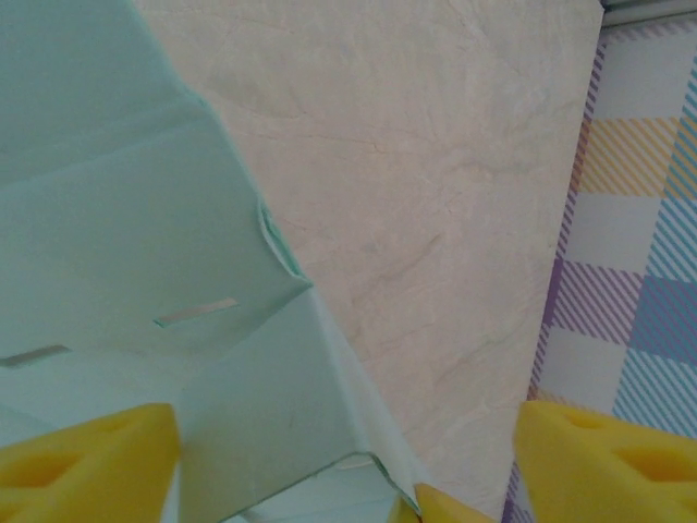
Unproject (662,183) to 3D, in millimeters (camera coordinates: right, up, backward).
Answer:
(354, 87, -467)

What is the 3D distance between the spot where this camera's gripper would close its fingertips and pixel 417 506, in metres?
0.050

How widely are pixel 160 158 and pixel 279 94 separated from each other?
2.75 inches

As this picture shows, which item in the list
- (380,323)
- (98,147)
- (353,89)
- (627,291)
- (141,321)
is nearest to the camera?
(98,147)

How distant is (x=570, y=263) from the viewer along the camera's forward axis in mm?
535

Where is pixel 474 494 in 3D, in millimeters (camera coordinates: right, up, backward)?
(144, -253, -464)

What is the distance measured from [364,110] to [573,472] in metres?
0.209

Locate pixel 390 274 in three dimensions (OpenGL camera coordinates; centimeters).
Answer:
(3.2, -0.7, -28.5)

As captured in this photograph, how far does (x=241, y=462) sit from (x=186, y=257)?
0.338ft

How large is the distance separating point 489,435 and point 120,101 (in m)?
0.458

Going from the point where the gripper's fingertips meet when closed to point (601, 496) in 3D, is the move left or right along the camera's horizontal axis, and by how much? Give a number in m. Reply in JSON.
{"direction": "right", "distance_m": 0.039}

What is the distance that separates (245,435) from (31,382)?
10.9 centimetres

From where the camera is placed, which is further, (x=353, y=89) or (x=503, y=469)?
(x=503, y=469)

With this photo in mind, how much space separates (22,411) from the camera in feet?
0.497

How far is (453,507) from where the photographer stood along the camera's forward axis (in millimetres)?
124

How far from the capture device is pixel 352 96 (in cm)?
23.1

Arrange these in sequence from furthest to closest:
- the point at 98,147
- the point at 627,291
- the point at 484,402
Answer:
the point at 627,291 → the point at 484,402 → the point at 98,147

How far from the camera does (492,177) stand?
352mm

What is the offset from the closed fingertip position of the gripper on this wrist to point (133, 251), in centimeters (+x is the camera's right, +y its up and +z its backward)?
(-7.7, 3.9, -6.2)

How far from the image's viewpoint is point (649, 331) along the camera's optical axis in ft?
1.568

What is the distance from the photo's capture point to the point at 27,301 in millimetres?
142

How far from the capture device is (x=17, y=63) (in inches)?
5.04

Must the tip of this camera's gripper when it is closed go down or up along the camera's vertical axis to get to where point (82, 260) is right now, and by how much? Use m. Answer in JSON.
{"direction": "up", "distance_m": 0.036}

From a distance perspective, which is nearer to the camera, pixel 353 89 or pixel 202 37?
pixel 202 37

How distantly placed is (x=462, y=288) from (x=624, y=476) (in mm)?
299

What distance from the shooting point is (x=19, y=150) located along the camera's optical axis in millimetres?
132

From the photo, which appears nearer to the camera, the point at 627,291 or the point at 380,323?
the point at 380,323
